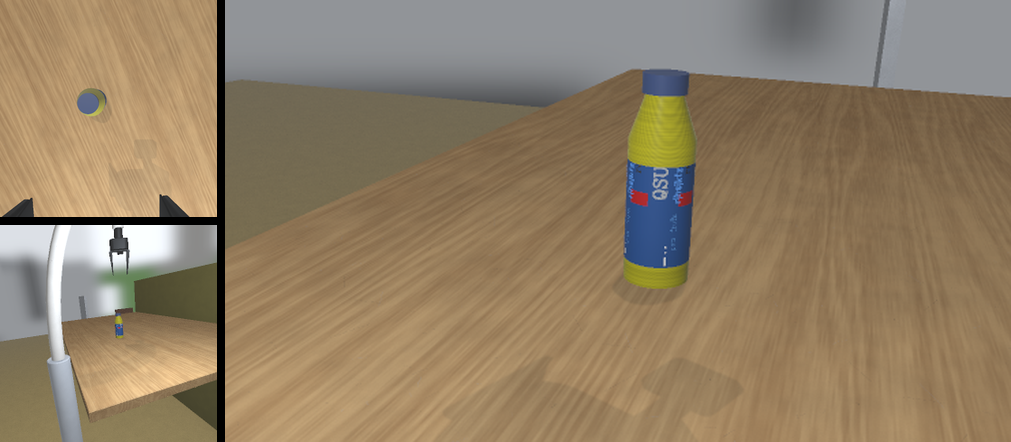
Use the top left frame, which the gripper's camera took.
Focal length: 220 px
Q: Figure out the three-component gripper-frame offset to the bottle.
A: Approximately 1.8 centimetres left, 4.2 centimetres up and 20.2 centimetres forward.
